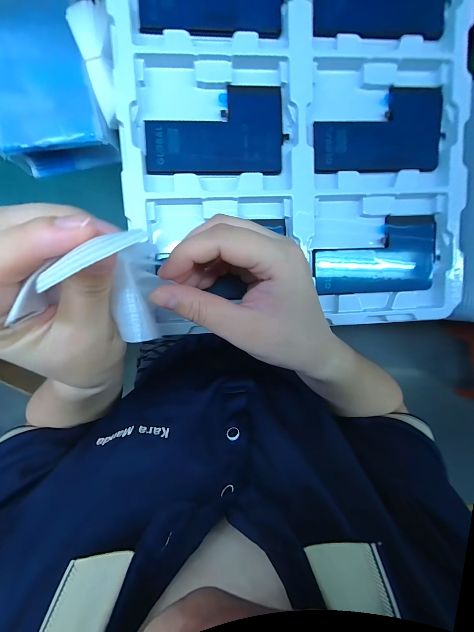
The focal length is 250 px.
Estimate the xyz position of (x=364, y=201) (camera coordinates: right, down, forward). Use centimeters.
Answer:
(10.9, -9.7, 21.2)

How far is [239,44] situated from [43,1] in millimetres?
281

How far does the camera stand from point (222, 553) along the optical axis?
163 millimetres

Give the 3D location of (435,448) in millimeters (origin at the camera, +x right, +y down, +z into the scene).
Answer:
(204, 136, 257)

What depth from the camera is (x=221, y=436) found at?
224 mm

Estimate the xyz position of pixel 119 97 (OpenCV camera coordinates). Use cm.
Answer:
(-8.7, -16.1, 18.5)

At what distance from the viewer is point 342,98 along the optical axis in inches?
8.14

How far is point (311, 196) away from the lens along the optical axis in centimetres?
20.4

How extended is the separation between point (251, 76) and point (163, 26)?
7.3 cm

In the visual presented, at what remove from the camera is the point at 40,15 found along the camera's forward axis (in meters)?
0.284

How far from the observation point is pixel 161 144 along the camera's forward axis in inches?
7.73

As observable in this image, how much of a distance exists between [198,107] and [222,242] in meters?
0.146

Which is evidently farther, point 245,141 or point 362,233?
point 362,233

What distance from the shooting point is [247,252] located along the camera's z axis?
0.130 meters

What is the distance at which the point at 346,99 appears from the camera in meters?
0.207

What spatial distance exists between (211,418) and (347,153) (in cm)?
26.5

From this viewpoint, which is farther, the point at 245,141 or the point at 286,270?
the point at 245,141

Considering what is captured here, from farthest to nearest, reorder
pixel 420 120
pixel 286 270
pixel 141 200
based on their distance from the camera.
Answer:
pixel 420 120 → pixel 141 200 → pixel 286 270

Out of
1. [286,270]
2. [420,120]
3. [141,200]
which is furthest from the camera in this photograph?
[420,120]

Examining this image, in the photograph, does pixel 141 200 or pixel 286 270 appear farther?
pixel 141 200

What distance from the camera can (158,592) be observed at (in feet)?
0.453

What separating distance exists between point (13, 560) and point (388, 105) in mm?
430

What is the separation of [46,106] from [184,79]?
21.2 centimetres
